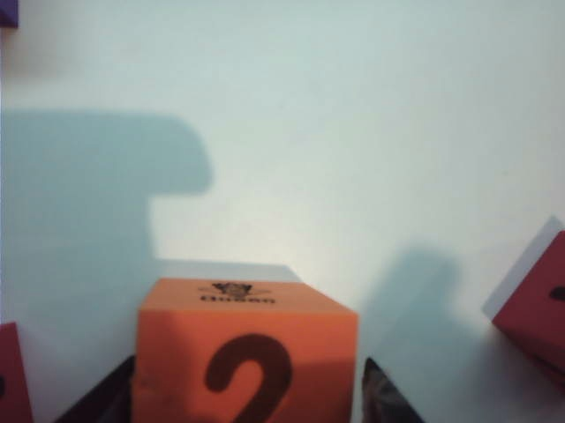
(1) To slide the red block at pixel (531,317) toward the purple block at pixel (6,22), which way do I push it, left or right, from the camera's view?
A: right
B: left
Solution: B
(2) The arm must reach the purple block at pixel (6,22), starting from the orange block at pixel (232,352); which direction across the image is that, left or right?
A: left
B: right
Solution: A
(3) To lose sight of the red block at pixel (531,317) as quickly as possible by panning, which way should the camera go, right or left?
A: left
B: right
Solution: A
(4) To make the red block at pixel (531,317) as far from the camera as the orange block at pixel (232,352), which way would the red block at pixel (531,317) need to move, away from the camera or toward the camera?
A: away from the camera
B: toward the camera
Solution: B
